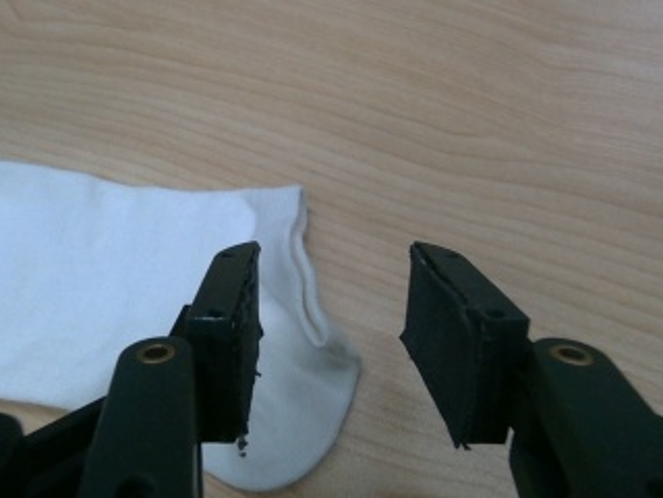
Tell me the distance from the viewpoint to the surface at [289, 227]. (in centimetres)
roughly 14.8 centimetres
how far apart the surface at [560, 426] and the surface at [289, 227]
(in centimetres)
roughly 10.4 centimetres
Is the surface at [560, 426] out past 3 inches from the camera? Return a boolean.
false
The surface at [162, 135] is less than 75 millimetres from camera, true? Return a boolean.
false
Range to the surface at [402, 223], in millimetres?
roughly 155 millimetres
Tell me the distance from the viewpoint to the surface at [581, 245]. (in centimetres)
roughly 15.2 centimetres
